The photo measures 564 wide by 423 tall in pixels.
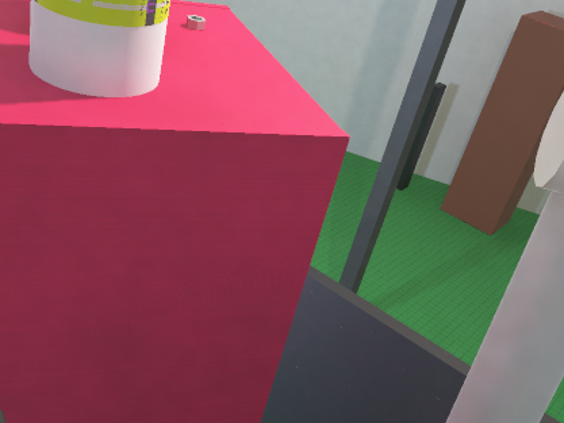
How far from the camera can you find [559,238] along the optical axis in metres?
0.520

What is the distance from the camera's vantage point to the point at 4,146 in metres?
0.343

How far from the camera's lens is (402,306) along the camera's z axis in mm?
2619

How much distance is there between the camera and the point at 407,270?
2.840m

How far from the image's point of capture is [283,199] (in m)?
0.427

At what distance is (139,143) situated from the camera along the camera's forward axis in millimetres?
370

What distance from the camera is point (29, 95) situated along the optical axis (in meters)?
0.371

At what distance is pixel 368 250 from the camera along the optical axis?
221.4cm
